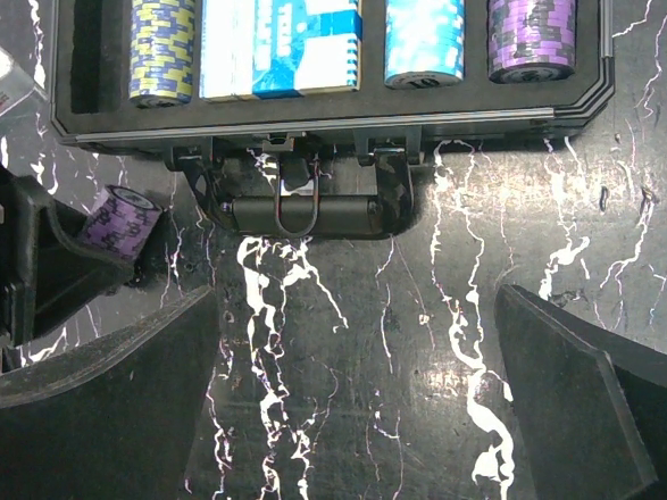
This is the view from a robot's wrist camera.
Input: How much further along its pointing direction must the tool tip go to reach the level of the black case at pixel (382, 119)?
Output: About 0.12 meters, forward only.
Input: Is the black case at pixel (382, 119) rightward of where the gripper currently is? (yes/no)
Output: yes
